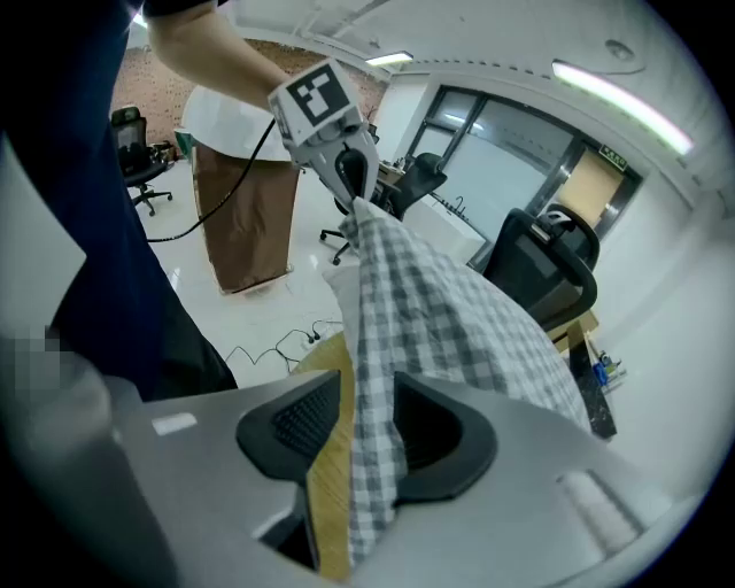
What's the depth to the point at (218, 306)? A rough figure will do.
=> Close to 86 cm.
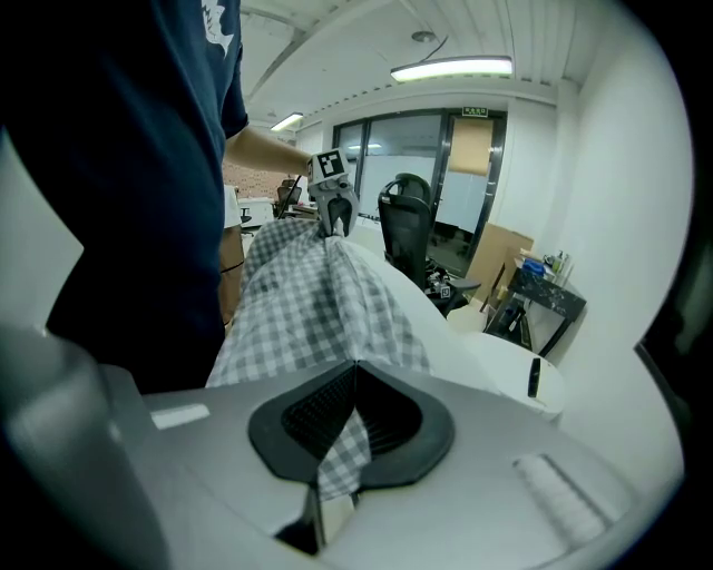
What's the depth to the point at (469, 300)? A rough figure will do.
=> Close to 189 cm.
